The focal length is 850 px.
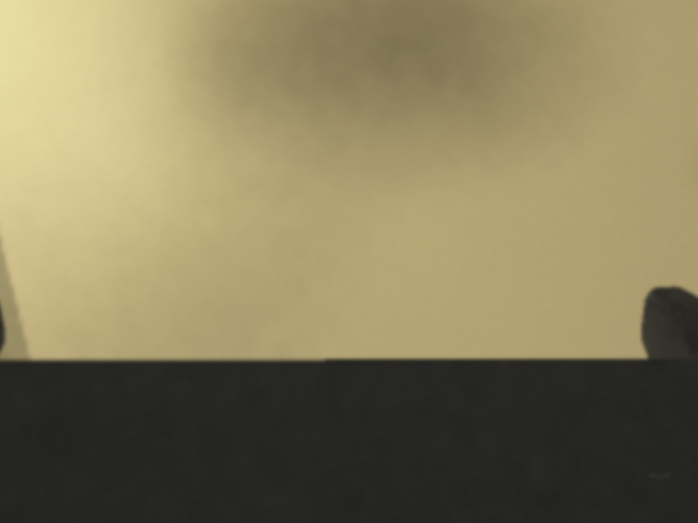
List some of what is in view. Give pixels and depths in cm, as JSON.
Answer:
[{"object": "tray", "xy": [386, 106], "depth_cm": 20.0}]

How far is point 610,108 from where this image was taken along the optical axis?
0.198 m

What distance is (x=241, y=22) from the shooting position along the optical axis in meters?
0.192

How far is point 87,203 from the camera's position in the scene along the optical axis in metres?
0.215

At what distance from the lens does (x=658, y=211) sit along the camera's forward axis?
0.688 feet
